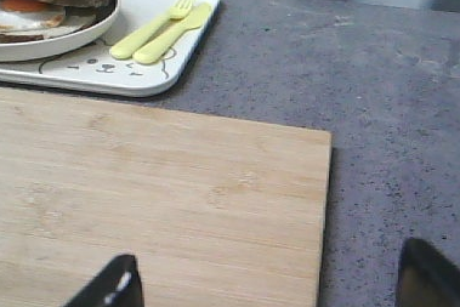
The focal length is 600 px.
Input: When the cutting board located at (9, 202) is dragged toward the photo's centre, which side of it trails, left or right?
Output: left
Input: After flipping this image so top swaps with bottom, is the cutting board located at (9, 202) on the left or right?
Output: left
